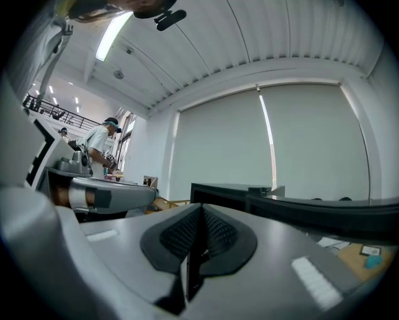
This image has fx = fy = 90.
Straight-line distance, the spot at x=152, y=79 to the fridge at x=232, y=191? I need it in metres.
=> 2.34
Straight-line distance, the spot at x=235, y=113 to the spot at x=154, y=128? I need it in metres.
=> 1.84
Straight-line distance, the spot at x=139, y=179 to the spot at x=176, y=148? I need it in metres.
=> 1.27
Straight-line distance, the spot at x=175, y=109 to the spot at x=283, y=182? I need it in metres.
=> 2.37
